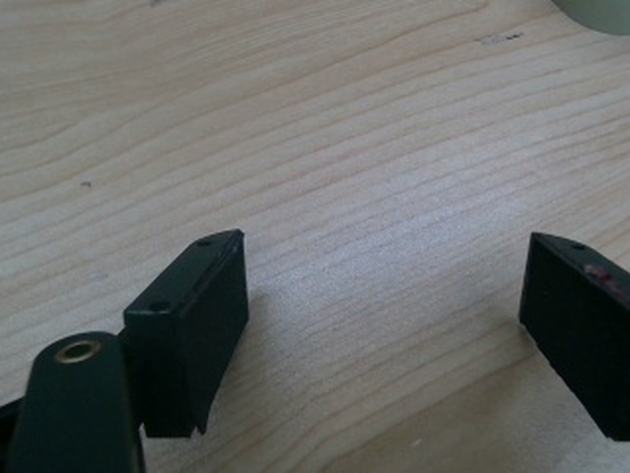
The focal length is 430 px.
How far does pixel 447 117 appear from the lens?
136mm

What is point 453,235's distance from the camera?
0.12m

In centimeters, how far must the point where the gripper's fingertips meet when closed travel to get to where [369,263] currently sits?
0.4

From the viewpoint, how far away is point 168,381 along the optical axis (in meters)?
0.07

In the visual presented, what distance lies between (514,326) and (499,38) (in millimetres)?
111

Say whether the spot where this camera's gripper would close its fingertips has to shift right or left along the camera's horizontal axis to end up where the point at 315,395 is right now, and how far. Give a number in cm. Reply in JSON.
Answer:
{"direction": "left", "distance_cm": 1.8}

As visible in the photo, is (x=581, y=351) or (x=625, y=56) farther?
(x=625, y=56)

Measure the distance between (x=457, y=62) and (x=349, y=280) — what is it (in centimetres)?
9.3

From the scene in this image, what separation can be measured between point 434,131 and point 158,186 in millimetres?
85

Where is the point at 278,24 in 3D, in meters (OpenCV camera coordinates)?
(-0.013, -0.079, 0.159)

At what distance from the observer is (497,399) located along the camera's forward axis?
9.4cm

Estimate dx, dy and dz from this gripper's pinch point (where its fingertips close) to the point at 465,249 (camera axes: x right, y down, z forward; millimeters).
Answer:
(23, -3, 1)

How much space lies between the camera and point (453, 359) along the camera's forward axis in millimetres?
99

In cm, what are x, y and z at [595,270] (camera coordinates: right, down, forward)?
(4.8, 0.6, 7.0)

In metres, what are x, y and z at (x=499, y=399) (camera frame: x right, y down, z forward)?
(0.042, 0.037, 0.094)

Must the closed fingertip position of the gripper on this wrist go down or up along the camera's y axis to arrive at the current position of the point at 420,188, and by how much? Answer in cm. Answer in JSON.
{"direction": "up", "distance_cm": 2.1}

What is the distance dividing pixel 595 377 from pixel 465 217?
2.27 inches

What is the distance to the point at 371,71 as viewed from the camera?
5.78 inches

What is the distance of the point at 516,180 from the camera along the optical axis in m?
0.12

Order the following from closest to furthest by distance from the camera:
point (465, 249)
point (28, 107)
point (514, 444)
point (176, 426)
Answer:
point (176, 426), point (514, 444), point (465, 249), point (28, 107)

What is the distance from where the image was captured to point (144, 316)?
62mm

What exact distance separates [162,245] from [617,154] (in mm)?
139

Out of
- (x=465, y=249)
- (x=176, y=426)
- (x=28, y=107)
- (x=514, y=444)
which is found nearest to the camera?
(x=176, y=426)

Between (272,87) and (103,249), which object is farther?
(272,87)

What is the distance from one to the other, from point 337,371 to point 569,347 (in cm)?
4.9

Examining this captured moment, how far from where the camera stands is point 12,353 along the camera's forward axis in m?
0.10

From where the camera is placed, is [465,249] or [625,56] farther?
[625,56]
